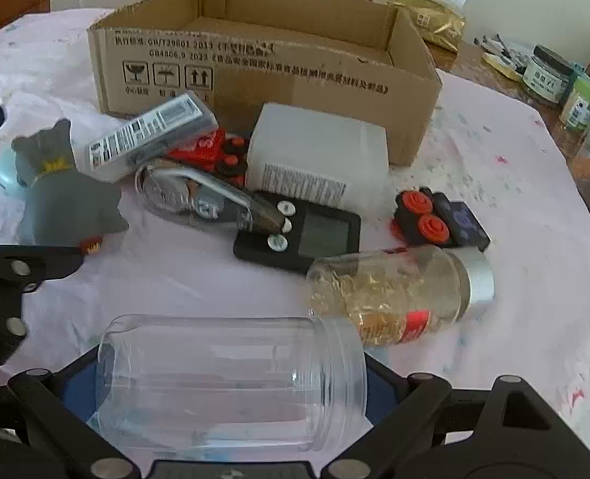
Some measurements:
1. how far away is the pink tablecloth at column 531, row 224 from the open cardboard box at column 267, row 66
Report lengths in m.
0.241
2. how far away is the grey toy animal at column 66, row 202 from the frosted plastic box at column 318, row 155
Report lengths in m.
0.140
3. how far away is the spot at column 277, row 162 from the spot at column 76, row 46
Report lengths in m.
0.317
